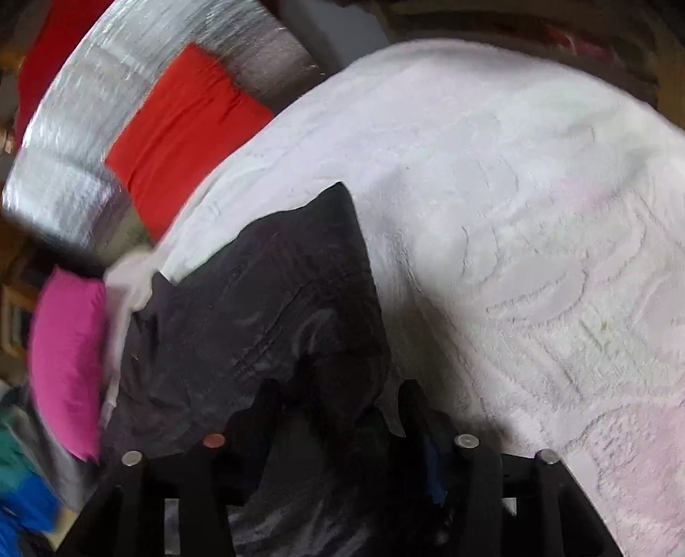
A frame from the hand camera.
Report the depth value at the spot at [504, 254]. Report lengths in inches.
About 4.6 inches
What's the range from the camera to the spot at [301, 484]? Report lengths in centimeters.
About 7.8 centimeters
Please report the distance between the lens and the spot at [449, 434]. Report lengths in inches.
About 2.8 inches
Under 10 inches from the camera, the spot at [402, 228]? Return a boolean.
True
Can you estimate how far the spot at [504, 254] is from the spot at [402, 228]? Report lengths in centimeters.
About 6.0 centimeters
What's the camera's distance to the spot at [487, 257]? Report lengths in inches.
About 4.8 inches
